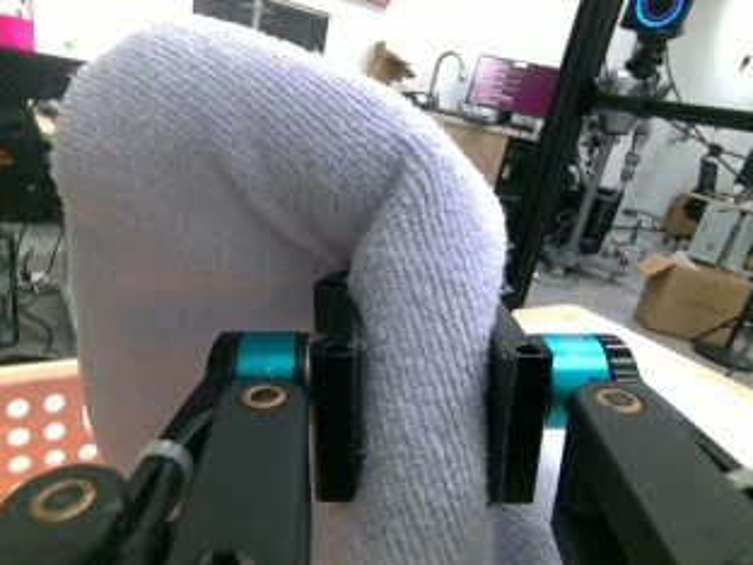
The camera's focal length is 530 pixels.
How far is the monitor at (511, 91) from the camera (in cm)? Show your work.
Physical size ≈ 42.4 cm
Edge pixels: (505, 122), (518, 61)
Size in the image = √((518 - 505)² + (122 - 61)²) = 62 px
Distance = focal length · physical size / size in the image = 530 · 42.4 / 62 = 362.5 cm
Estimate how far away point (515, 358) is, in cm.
7.6
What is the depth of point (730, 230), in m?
3.61
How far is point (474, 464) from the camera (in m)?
0.08
